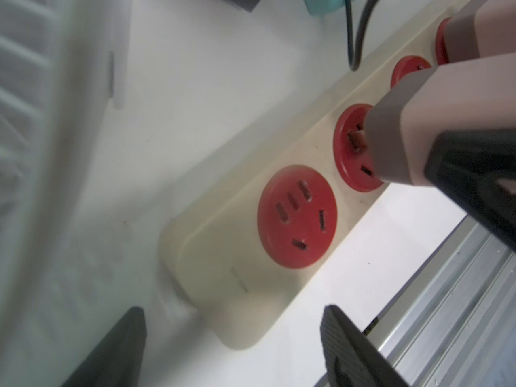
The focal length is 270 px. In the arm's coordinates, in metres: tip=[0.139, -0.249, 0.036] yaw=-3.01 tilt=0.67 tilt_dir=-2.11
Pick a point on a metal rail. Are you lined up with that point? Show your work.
Metal rail: pixel (467, 311)
Where the gripper would land if lowered vertically: (231, 314)
Offset right in the image ≈ 0.201 m
Offset up in the image ≈ -0.050 m
Image right, in the arm's axes = (cos(yaw), sin(yaw)) = (cos(-3.01), sin(-3.01)) = (-0.991, -0.131)
Image up, in the arm's axes = (-sin(yaw), cos(yaw)) = (0.131, -0.991)
Move = offset right × image right + offset up × image up = 0.201 × (-0.991, -0.131) + (-0.050) × (0.131, -0.991) = (-0.206, 0.023) m
Target = tip + move = (0.139, -0.249) + (-0.206, 0.023) = (-0.067, -0.226) m
Distance to move = √((-0.206)² + 0.023²) = 0.207 m
Lined up (within 0.02 m)? 0.207 ≥ 0.02, so no
